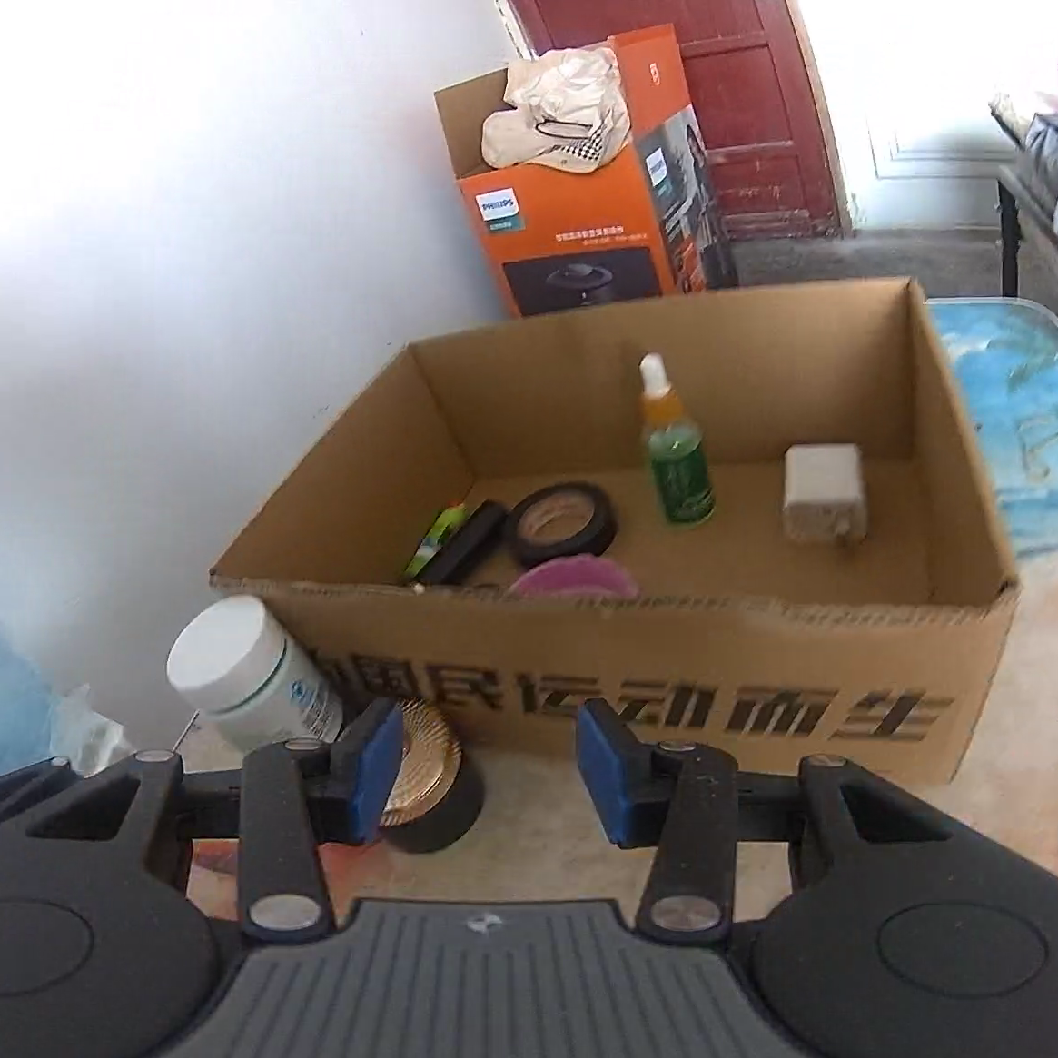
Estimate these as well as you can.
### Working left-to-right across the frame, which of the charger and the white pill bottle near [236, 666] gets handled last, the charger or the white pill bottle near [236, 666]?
the charger

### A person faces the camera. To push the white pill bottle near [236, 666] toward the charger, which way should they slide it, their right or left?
left

